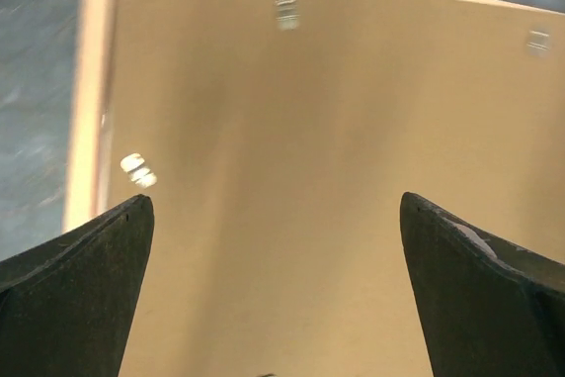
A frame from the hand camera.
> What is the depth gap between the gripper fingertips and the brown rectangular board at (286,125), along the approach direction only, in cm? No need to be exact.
12 centimeters
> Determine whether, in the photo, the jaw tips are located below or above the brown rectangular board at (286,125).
below
